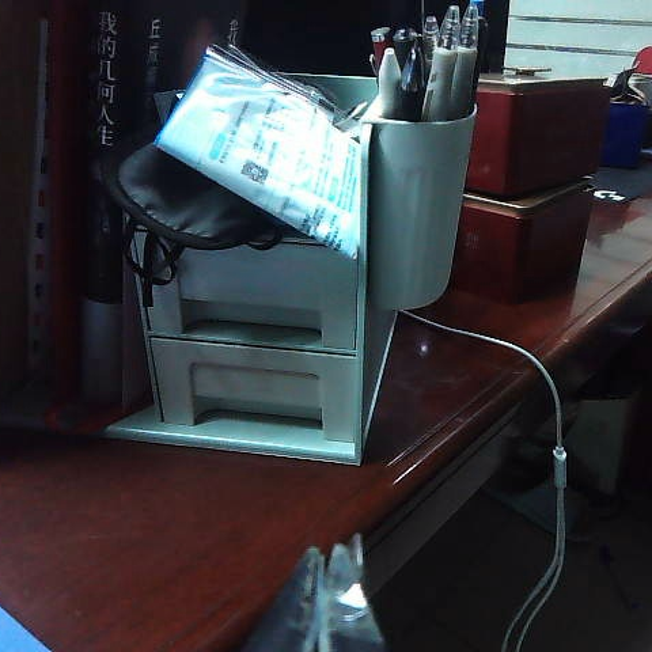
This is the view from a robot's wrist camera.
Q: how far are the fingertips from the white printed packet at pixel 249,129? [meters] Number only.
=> 0.235
